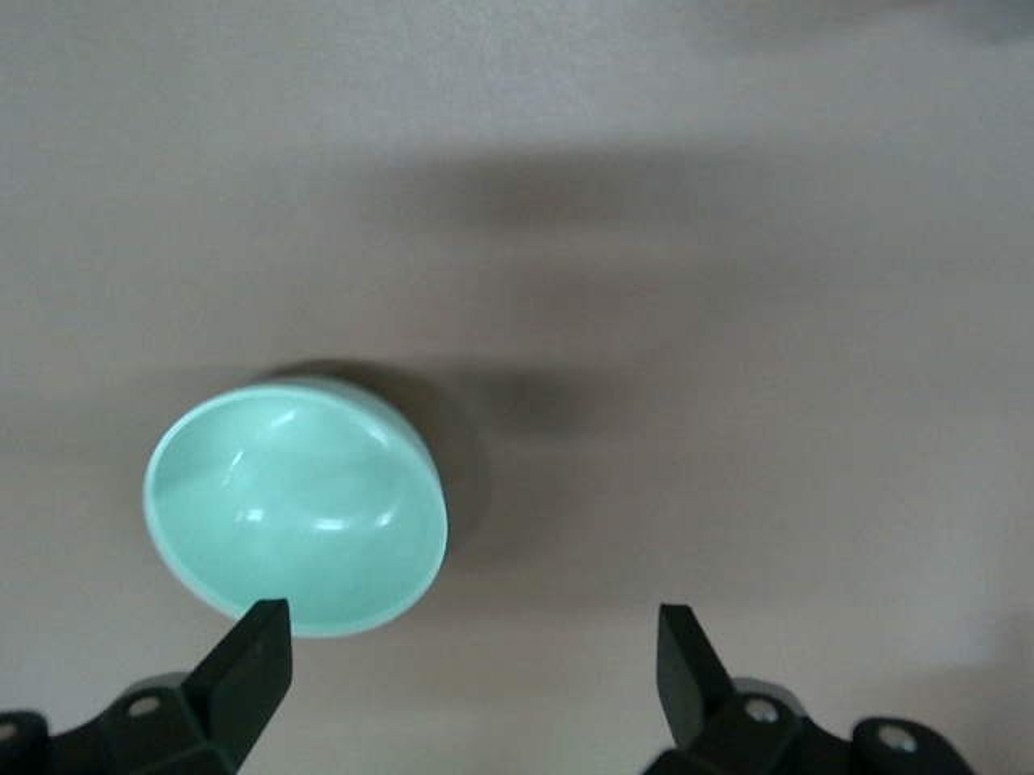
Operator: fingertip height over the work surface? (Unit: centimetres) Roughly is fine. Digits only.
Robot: 16
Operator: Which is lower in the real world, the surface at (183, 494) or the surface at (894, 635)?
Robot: surface at (894, 635)
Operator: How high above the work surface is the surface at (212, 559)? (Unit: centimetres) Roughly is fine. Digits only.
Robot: 4
